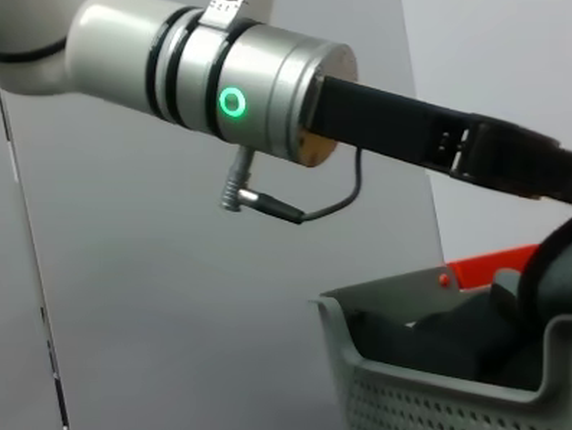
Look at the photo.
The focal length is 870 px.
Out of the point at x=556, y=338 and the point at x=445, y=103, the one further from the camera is the point at x=445, y=103.
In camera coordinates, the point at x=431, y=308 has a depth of 64.7 cm.
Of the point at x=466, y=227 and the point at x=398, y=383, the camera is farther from the point at x=466, y=227.
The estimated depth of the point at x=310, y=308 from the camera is 86.0 cm.
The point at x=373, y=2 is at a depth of 91.2 cm.
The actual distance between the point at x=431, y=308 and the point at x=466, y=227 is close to 26.2 cm.
